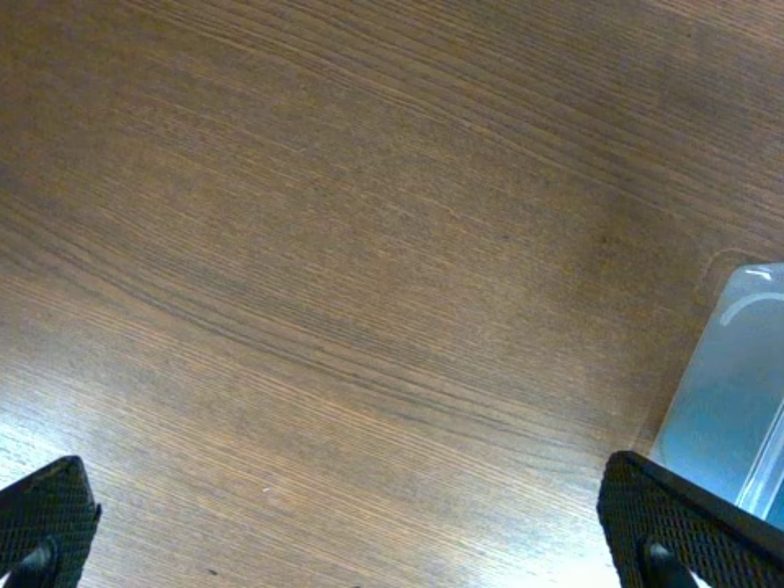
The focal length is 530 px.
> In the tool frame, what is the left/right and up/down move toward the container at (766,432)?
166 mm right and 69 mm down
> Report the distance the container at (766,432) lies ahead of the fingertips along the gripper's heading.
94 mm
